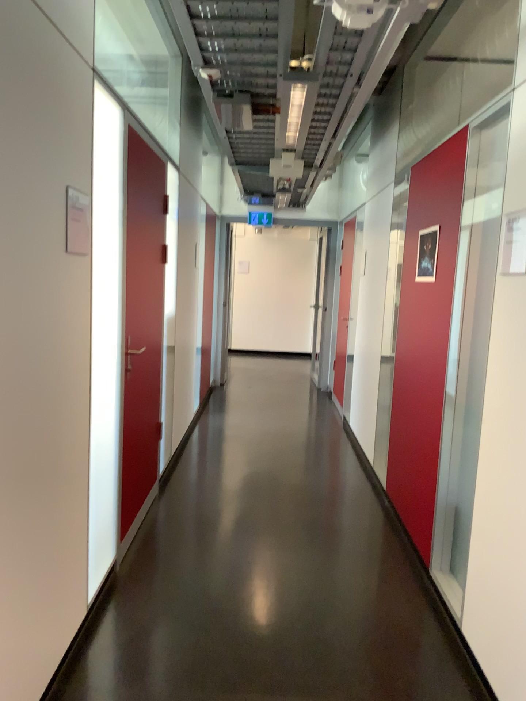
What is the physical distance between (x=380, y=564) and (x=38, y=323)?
2199mm

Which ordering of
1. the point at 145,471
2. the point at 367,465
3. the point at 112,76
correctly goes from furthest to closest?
the point at 367,465, the point at 112,76, the point at 145,471

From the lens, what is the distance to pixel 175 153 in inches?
181

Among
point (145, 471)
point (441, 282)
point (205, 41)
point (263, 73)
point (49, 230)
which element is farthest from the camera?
point (145, 471)

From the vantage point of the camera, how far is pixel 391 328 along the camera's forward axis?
3.89m

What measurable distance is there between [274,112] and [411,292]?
50.3 inches

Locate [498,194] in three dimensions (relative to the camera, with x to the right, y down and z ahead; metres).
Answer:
(0.90, -0.59, 2.23)

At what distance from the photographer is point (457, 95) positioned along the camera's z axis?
398 cm

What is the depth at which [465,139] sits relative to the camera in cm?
276

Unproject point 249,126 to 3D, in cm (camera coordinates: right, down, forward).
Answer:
(-8, -125, 327)

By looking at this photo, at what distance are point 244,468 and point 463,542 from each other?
84.1 inches

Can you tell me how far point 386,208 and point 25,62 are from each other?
11.0ft

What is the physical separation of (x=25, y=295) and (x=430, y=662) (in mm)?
1982

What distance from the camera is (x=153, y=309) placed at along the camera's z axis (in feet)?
10.9

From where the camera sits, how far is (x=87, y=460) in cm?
227

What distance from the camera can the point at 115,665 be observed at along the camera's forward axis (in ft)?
7.03

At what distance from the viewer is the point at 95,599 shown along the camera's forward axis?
2502mm

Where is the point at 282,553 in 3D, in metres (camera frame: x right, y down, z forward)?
(0.10, 1.08, 3.07)

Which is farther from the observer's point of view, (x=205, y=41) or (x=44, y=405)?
(x=205, y=41)

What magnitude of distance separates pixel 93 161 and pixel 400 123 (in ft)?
9.11

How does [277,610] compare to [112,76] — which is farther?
[112,76]

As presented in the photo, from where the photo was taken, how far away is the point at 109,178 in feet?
7.77

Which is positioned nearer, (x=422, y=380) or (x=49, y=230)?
(x=49, y=230)
